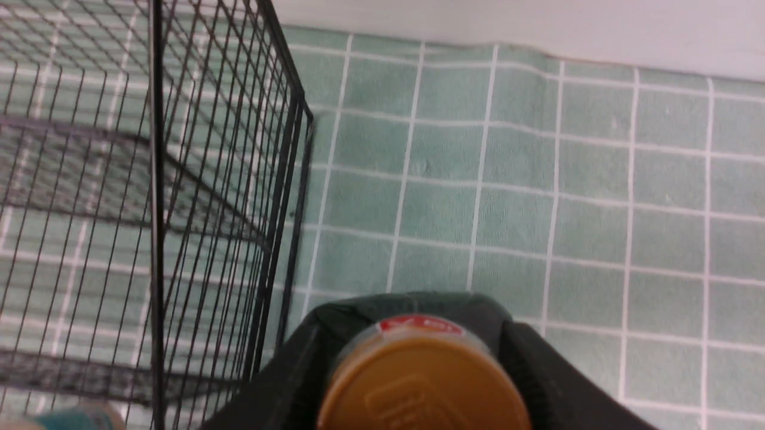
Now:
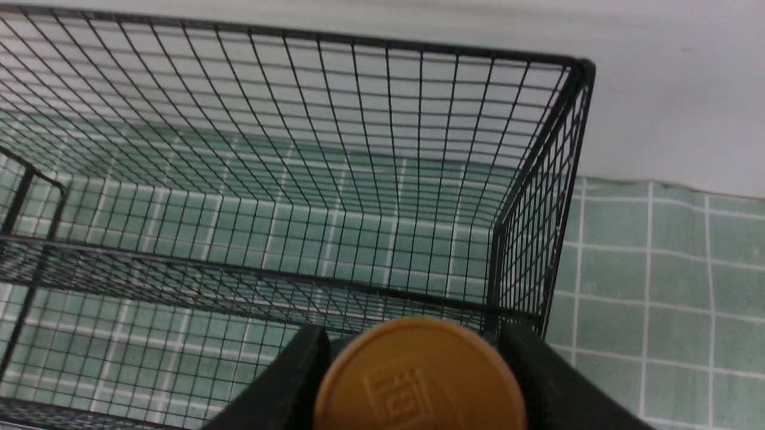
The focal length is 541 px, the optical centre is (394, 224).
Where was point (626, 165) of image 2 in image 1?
[464, 18]
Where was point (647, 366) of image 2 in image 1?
[475, 254]
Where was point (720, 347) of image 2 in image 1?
[561, 233]
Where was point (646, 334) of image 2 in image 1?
[478, 220]
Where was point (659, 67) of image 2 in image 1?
out of view
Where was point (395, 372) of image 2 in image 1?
moved
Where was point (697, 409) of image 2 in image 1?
[528, 302]
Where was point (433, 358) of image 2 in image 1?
moved
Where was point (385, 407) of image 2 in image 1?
moved
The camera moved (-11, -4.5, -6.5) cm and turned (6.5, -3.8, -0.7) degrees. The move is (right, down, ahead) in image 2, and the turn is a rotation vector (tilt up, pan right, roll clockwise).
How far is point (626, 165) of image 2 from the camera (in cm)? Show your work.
Same point in image 1: (464, 18)
Lens distortion: small
With the camera's turn undone = (464, 18) rotated by (-6.5, 3.8, 0.7) degrees = (500, 85)
Disparity in x = 500 − 626 = -126 px
Pixels from centre = 500 − 394 = 106 px
Depth = (focal length × move right − pixels from centre × move ahead) / disparity = (541 × (-11) − 106 × (-6.5)) / (-126) = (-5951 − (-689)) / (-126) = -5262 / (-126) = 41.8 cm
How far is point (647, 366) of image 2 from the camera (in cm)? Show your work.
Same point in image 1: (475, 254)
Lens distortion: small
With the camera's turn undone = (475, 254) rotated by (-6.5, 3.8, 0.7) degrees = (513, 318)
Disparity in x = 513 − 647 = -134 px
Pixels from centre = 513 − 394 = 119 px
Depth = (focal length × move right − pixels from centre × move ahead) / disparity = (541 × (-11) − 119 × (-6.5)) / (-134) = (-5951 − (-773.5)) / (-134) = -5177.5 / (-134) = 38.6 cm
